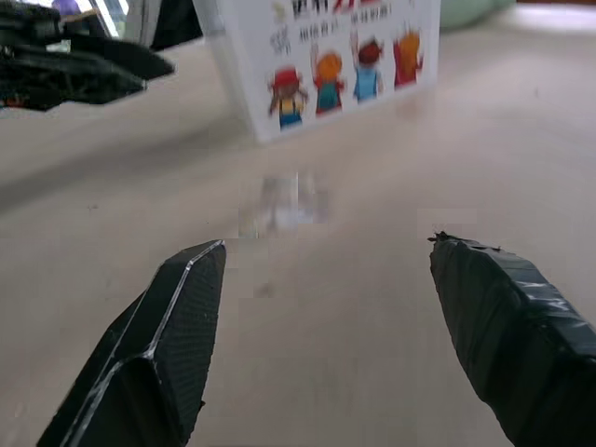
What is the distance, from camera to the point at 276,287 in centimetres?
18.7

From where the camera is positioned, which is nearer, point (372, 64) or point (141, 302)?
point (141, 302)

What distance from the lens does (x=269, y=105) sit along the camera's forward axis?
0.936 feet

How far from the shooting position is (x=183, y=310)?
0.07 metres

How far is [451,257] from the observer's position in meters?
0.09

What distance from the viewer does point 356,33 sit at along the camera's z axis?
0.28m

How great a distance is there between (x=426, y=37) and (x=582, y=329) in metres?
0.30

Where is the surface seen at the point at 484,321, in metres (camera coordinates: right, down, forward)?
(0.040, 0.020, 0.074)

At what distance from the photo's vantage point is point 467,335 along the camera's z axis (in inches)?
3.16

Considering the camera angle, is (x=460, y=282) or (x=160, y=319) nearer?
(x=160, y=319)

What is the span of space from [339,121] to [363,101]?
2.7cm

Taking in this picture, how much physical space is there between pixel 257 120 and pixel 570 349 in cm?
26.1

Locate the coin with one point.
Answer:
(284,205)

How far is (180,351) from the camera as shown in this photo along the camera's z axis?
6.8 centimetres

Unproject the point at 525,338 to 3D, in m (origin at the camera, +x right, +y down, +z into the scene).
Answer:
(0.041, 0.020, 0.063)

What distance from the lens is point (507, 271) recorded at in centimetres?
7.2

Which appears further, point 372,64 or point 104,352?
point 372,64

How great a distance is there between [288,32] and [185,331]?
239mm
